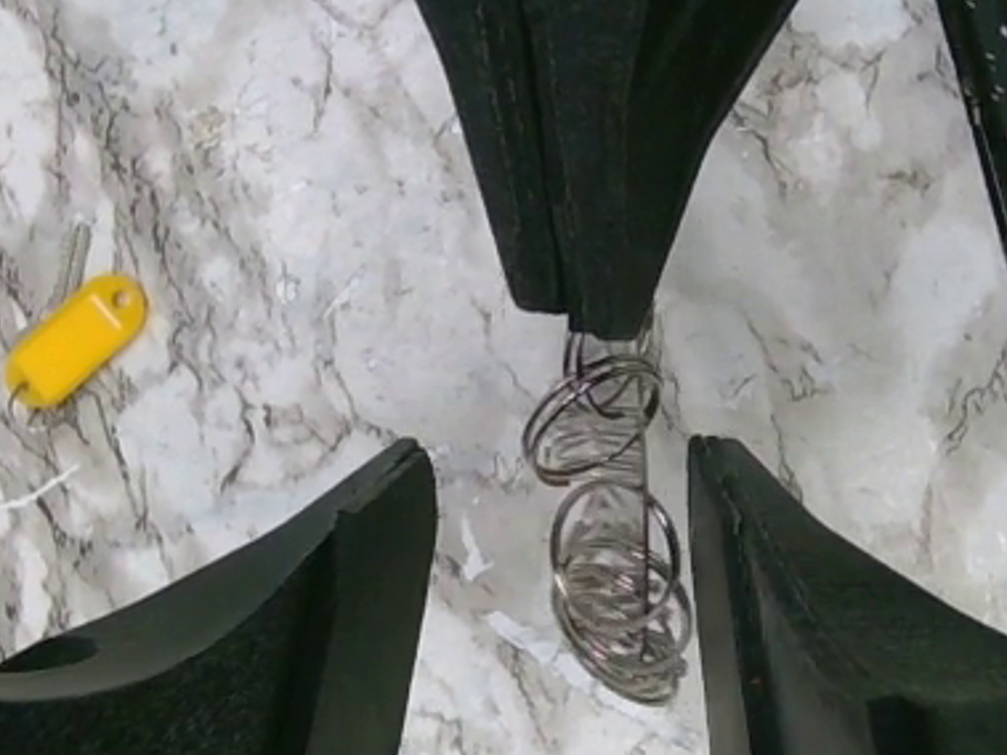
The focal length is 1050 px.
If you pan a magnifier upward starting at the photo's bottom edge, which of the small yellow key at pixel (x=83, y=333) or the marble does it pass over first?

the small yellow key

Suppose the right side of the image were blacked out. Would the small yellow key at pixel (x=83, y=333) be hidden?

no

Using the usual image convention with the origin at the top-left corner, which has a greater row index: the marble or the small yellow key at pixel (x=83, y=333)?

the small yellow key

